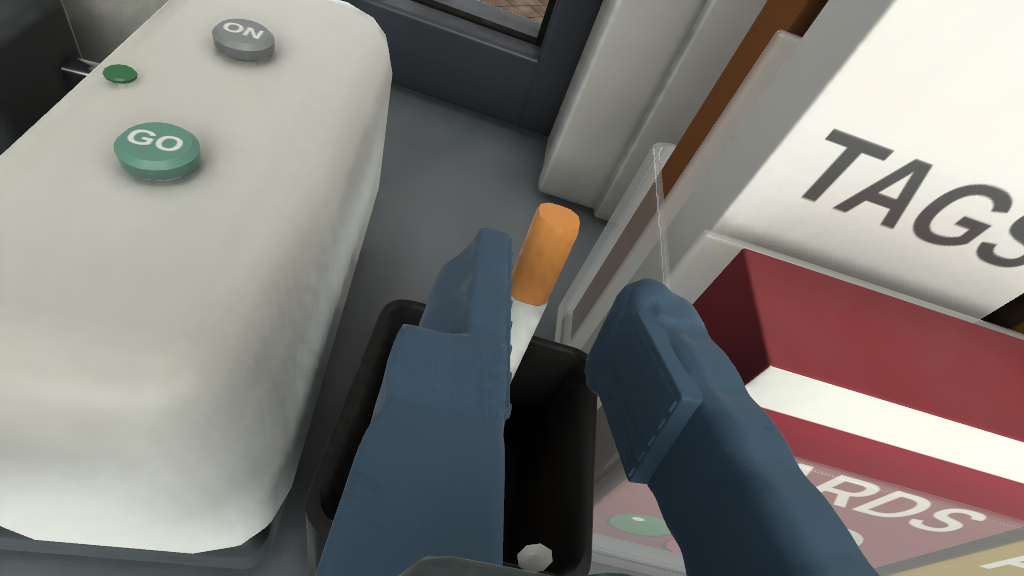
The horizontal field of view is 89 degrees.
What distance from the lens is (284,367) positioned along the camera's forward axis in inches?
4.98

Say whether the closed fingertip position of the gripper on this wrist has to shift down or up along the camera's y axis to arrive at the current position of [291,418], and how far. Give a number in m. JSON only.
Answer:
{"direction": "down", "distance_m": 0.037}

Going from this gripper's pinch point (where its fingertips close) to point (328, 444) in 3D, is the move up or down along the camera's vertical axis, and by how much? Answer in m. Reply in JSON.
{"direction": "down", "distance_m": 0.048}

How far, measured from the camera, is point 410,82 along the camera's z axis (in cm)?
43.1

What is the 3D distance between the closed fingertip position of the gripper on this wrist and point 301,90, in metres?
0.090

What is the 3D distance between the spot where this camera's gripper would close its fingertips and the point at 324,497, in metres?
0.081

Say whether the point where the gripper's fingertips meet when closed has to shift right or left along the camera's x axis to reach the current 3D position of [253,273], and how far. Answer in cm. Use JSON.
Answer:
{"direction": "left", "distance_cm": 5.7}

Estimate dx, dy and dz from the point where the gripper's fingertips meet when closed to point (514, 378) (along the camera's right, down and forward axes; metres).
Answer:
(0.005, 0.039, 0.069)

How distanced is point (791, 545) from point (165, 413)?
0.115m

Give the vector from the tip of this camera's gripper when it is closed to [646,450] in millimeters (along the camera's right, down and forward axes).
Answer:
(33, 37, -36)

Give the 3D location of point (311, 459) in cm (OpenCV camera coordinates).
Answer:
(-9.1, 7.8, 23.7)

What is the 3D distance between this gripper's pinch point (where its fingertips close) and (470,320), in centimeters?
4.9

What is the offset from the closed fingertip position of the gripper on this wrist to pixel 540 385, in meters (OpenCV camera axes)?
(0.016, 0.042, 0.071)

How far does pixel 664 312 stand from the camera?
0.130 m

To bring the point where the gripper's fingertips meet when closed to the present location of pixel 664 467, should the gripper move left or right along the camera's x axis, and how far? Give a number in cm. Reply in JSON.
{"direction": "right", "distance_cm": 3.7}

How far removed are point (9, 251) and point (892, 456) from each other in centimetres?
23.3

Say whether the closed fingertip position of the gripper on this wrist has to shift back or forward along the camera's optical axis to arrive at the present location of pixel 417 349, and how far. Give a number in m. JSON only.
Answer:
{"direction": "back", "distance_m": 0.063}

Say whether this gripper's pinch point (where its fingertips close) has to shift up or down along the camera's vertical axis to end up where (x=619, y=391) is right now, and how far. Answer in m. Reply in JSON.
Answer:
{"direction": "down", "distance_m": 0.027}

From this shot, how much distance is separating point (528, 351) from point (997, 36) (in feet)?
0.523

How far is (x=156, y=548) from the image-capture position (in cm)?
15.2
